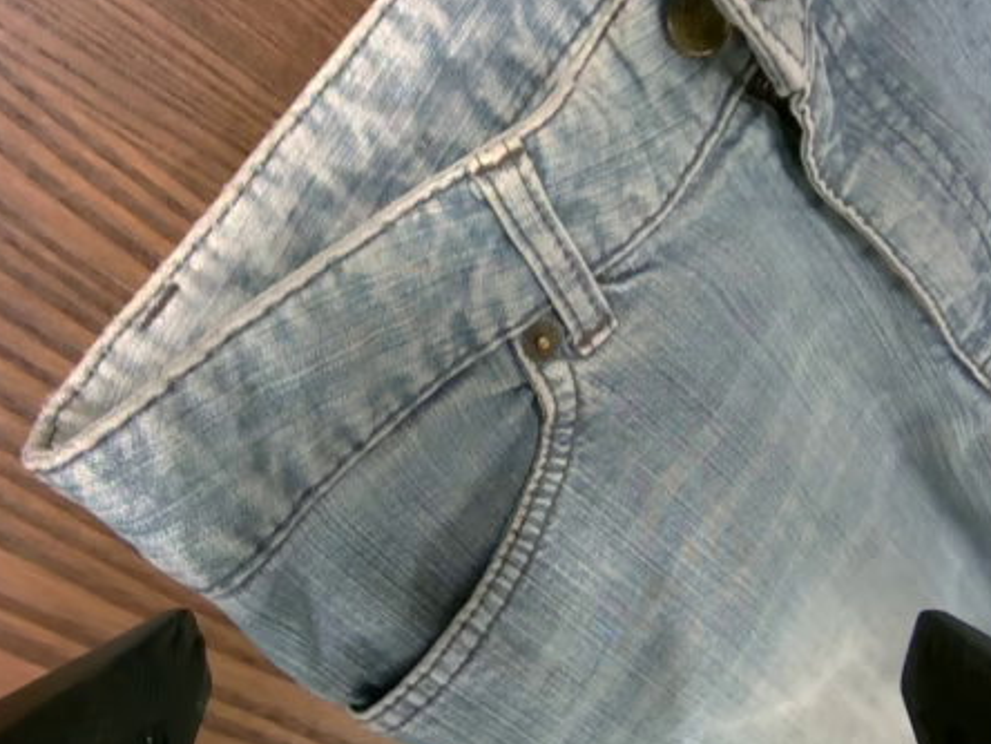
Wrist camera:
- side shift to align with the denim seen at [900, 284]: 11 centimeters to the right
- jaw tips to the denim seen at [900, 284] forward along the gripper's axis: 15 centimeters
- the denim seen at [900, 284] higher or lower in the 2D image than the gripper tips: higher
